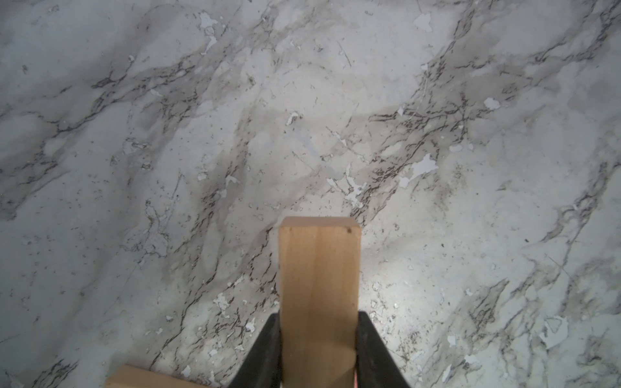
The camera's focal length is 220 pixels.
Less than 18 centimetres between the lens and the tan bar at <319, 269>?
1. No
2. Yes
2.

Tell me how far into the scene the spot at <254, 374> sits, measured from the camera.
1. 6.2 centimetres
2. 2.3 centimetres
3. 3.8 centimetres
1.

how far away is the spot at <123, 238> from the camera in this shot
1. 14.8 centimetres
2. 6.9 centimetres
1.

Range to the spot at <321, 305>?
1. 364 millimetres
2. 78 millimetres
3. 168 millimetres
2.

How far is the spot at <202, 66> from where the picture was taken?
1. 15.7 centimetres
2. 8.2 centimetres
1.

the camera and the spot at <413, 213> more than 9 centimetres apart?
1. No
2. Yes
2.

